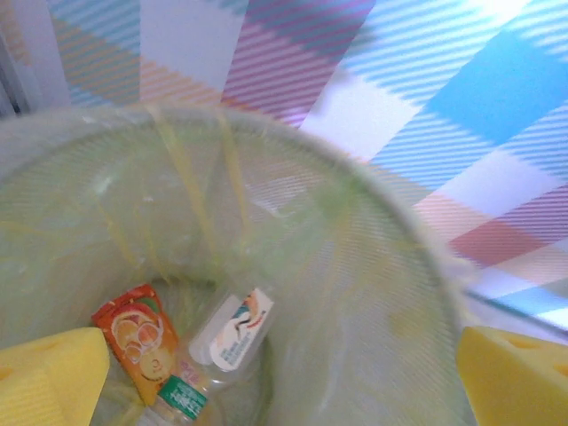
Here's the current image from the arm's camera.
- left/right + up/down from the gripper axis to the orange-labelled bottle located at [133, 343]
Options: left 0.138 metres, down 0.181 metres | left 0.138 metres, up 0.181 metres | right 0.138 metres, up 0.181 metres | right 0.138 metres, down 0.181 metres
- left 0.138 metres, down 0.181 metres
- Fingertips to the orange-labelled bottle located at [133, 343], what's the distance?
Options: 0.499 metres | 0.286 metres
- 0.286 metres
